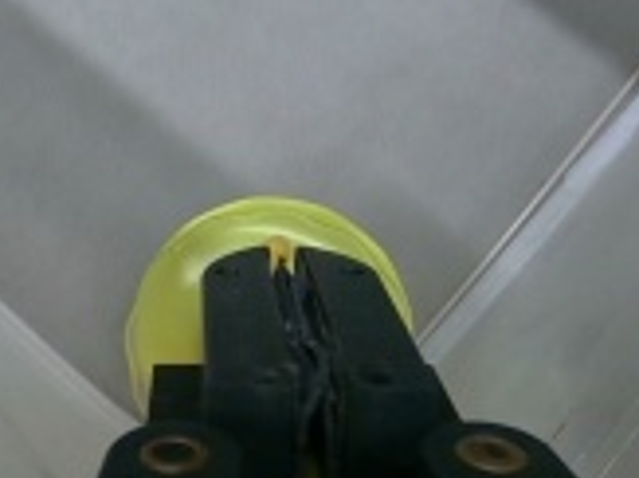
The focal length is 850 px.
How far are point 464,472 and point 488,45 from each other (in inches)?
11.27

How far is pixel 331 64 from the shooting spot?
1.096 ft

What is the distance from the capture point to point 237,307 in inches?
3.98

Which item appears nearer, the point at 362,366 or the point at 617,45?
the point at 362,366

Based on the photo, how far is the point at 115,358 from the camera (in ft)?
1.04

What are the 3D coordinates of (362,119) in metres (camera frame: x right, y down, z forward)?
(0.015, -0.046, 0.333)

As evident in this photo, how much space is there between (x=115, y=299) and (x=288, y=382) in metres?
0.25

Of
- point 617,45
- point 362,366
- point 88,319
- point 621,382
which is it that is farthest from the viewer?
point 617,45

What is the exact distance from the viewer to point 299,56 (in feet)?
1.09

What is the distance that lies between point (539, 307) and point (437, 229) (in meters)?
0.07

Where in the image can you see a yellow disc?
[178, 295]

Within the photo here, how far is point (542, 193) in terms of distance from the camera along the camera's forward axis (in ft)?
1.10

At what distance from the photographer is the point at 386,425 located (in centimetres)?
8.2

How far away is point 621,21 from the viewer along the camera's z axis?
34.1 centimetres

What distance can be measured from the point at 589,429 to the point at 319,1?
0.21 meters

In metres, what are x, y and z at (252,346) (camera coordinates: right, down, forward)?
(-0.007, 0.011, 0.088)

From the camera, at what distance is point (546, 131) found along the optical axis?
337 mm

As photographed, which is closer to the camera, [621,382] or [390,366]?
[390,366]
